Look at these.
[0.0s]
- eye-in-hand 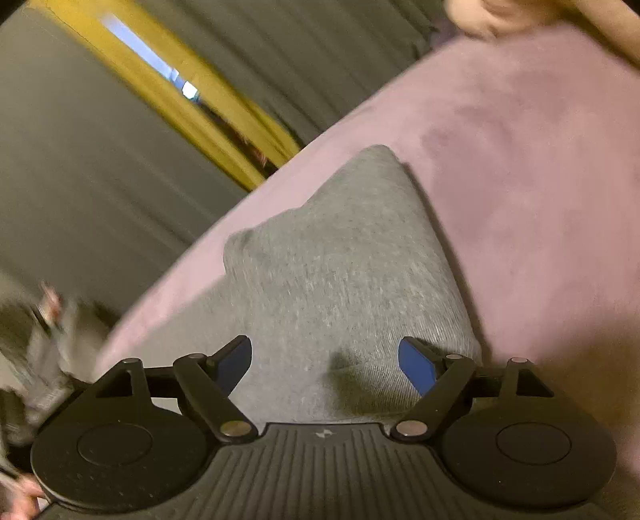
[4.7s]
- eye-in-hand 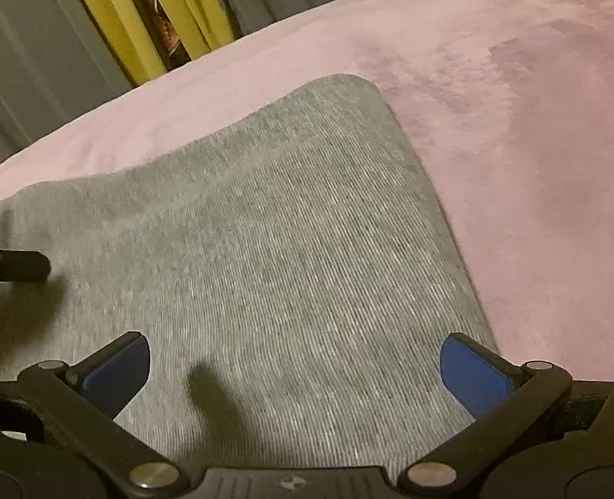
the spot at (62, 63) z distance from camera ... 1.061 m
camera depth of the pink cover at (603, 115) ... 0.203 m
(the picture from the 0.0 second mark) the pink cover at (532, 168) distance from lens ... 0.183 m
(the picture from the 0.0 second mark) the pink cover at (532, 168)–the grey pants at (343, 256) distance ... 0.165 m
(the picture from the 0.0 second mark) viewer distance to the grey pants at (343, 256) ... 0.213 m
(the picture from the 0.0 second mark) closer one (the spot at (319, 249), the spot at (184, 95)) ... The spot at (319, 249)
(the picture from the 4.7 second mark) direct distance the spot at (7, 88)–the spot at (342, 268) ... 1.291 m
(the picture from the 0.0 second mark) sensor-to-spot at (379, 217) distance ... 0.215 m
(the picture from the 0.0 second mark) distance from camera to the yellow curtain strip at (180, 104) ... 0.961 m
